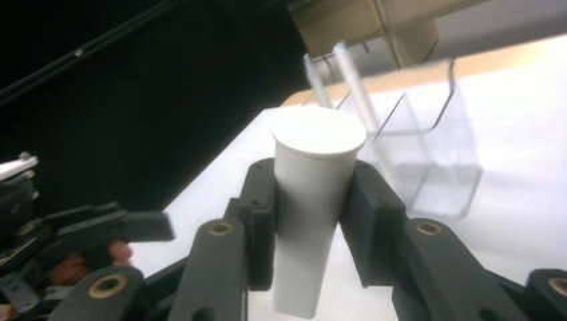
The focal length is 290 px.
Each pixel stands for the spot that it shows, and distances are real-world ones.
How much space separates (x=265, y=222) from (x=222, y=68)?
1.33 metres

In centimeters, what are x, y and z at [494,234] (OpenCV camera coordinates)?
(14.4, 5.0, 19.6)

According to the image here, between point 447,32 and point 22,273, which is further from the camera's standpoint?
point 447,32

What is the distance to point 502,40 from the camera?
162.0 centimetres

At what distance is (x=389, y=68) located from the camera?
80.95 inches

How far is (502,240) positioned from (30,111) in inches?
49.92

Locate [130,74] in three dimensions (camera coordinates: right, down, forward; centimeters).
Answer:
(-58.7, -33.3, 111.1)

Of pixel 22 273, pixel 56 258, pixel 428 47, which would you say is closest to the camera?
pixel 22 273

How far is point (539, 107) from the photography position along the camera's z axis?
0.848ft

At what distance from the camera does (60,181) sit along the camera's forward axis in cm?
100.5

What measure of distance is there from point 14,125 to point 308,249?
4.046 ft

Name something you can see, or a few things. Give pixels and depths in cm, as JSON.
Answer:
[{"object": "white marker", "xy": [356, 88], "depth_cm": 24.6}]

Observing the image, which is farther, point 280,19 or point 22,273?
point 280,19

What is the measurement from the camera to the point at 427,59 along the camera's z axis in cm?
190.9

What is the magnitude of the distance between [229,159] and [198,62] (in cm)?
85.2

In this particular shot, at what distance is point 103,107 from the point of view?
3.495 ft

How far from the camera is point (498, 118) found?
274mm

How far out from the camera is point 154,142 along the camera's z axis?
1.15m
